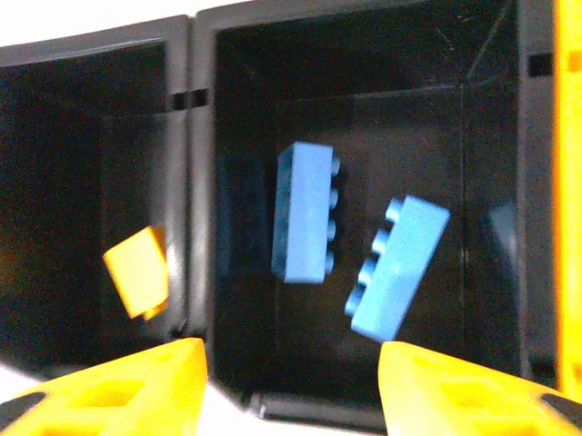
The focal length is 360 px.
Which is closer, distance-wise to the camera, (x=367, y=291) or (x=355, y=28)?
(x=355, y=28)

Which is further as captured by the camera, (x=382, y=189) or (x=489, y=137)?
(x=382, y=189)

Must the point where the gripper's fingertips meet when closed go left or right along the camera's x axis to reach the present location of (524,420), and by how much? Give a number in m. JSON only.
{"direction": "right", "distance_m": 0.037}

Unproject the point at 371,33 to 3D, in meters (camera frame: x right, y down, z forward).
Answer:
(0.030, -0.071, 0.133)

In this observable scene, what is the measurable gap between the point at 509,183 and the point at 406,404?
3.10 inches

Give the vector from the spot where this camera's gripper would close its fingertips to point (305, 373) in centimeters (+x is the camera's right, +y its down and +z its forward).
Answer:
(0.7, 4.1, 8.7)

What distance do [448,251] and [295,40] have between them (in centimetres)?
12.3

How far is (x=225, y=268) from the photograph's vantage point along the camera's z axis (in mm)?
140

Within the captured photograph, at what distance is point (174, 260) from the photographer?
13.5 centimetres

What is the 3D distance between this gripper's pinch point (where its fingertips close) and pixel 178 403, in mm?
31

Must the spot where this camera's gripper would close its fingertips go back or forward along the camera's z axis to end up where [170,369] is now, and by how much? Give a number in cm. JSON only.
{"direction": "back", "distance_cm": 2.0}

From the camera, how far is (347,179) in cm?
19.4

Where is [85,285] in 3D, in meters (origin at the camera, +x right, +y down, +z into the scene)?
(-0.129, 0.041, 0.224)

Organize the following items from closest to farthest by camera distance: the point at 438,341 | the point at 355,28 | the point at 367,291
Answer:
1. the point at 355,28
2. the point at 367,291
3. the point at 438,341

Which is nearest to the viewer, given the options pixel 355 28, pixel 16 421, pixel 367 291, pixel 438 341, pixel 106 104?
pixel 16 421

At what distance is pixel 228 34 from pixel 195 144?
44 millimetres

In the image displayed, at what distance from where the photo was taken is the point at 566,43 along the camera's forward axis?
0.338 ft

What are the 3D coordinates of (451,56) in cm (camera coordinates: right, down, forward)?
(6.8, -7.0, 15.0)

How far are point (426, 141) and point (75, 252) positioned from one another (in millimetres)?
212

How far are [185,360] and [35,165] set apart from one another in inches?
6.76

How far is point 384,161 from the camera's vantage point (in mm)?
189

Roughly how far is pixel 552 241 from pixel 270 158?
0.425 feet

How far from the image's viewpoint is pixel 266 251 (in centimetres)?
18.5

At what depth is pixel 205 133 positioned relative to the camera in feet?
0.436

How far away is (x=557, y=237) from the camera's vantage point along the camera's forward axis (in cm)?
10.3

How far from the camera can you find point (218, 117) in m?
0.136

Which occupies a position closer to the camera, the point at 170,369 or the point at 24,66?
the point at 170,369
